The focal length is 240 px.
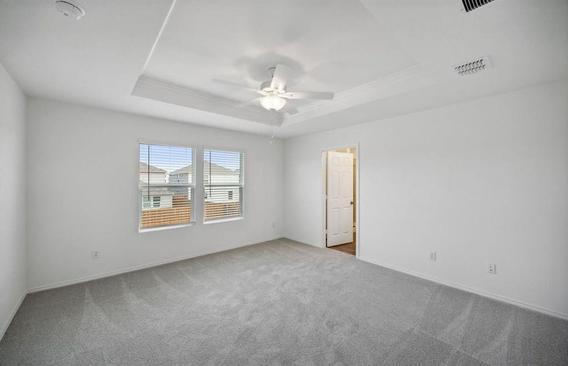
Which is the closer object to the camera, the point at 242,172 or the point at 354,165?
the point at 242,172

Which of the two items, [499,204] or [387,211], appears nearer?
[499,204]

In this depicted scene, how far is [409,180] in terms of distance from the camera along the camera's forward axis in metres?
3.66

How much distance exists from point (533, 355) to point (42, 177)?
17.4 feet

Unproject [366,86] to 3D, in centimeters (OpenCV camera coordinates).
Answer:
(104, -122, 308)

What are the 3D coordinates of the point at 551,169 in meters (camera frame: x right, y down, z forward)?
(2.77, -0.14, 2.54)

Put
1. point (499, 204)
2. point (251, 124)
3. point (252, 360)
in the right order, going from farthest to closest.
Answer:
point (251, 124) → point (499, 204) → point (252, 360)

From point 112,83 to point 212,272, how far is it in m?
2.71

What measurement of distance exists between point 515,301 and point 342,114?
120 inches

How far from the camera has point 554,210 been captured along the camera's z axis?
8.26 feet

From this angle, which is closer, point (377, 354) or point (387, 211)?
point (377, 354)

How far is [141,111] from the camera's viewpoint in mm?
3535

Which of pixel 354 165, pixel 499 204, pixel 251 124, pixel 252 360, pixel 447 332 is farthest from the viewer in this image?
pixel 354 165

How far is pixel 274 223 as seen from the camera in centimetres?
561

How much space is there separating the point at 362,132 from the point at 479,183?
1.84 m

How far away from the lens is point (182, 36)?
2.08 m

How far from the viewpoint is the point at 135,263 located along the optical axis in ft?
12.3

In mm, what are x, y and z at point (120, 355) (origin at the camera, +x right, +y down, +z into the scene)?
(-1288, 1360, 1929)

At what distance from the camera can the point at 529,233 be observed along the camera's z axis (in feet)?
8.73

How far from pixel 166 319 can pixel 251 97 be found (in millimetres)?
2913

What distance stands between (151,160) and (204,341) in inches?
113

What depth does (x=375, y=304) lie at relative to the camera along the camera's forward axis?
2.72m

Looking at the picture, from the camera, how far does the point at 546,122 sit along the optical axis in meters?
2.56
